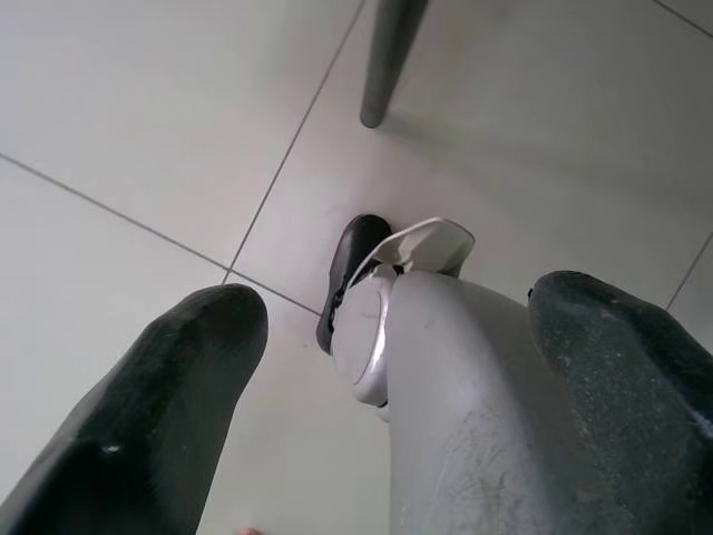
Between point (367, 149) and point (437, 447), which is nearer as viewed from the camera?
point (437, 447)

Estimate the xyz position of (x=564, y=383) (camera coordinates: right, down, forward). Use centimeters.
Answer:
(4.1, 2.4, 9.1)

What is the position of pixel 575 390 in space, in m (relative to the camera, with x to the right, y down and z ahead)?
(0.041, 0.024, 0.087)

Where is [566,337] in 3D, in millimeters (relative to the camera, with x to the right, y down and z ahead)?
(40, 14, 88)

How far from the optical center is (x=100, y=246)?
590 mm

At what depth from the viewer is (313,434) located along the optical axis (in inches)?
24.71

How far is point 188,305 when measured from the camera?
3.23 inches

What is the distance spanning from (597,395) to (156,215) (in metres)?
0.60

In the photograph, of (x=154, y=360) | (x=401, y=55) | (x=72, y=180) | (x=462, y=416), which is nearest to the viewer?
(x=154, y=360)

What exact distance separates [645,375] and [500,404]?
5.5cm

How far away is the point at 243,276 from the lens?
607mm

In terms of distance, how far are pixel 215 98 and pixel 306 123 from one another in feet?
0.39

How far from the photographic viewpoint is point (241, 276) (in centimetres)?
60.6

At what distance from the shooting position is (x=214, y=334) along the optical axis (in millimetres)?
79

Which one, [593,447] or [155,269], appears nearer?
[593,447]

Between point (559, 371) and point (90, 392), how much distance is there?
0.274ft

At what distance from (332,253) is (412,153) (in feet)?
0.56

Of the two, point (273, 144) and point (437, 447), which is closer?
point (437, 447)

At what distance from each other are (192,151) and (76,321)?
0.27m

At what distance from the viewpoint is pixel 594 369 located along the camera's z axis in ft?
0.26

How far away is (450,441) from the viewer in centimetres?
11.9

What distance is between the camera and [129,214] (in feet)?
1.92

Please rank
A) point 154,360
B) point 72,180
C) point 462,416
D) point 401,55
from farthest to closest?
point 72,180 > point 401,55 > point 462,416 > point 154,360
